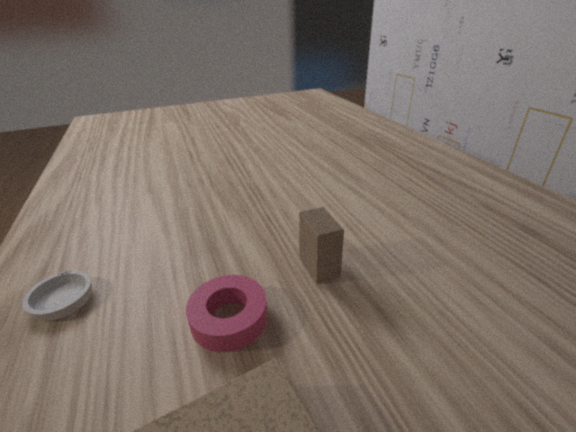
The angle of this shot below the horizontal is 33 deg.
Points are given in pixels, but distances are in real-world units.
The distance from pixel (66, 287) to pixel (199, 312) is 0.14 meters.
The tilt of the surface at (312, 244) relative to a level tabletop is 90 deg.
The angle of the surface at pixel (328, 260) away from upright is 0 deg.
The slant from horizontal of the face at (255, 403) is 0 deg.
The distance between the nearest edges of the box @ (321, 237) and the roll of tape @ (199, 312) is 0.05 meters.
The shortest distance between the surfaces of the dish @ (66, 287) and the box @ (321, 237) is 0.19 meters.
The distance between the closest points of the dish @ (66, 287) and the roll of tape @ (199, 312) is 0.10 meters.
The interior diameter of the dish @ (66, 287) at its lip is 0.04 meters.
